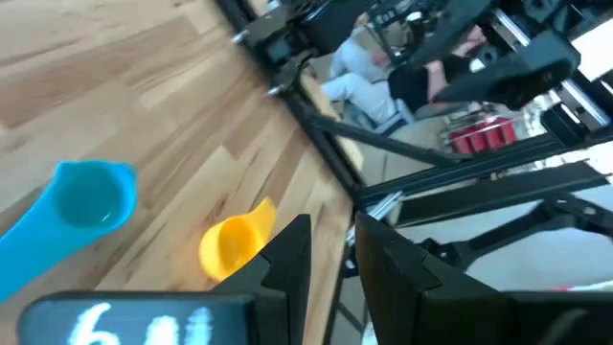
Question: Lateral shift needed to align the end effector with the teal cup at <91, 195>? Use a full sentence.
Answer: The left/right gap between the gripper fingers and the teal cup at <91, 195> measures 19.3 cm to the left.

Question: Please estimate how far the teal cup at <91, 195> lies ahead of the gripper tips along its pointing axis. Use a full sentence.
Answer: Only counting the approach direction, the teal cup at <91, 195> is forward of the fingertip plane by 14.0 cm.

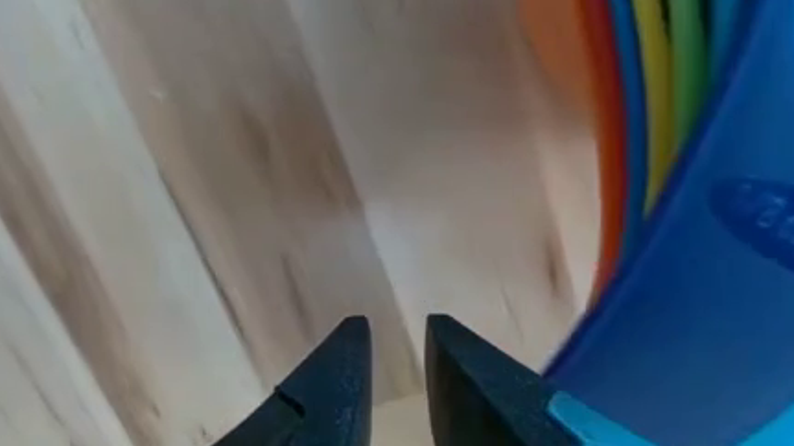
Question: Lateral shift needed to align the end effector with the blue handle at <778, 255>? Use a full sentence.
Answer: The left/right gap between the gripper fingers and the blue handle at <778, 255> measures 4.7 cm to the right.

